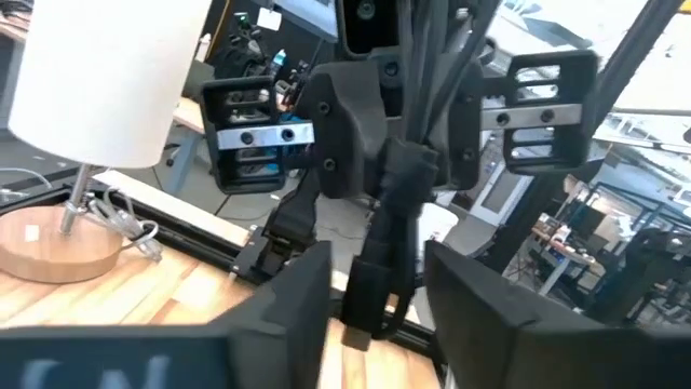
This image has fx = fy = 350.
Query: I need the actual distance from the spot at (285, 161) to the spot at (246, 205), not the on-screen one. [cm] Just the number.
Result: 302.9
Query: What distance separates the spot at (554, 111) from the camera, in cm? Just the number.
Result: 16.6
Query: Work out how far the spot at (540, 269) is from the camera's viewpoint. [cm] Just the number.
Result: 512.8
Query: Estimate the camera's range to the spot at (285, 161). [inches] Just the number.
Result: 7.3
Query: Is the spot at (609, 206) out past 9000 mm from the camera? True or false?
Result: False
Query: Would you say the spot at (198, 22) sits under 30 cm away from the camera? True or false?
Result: False
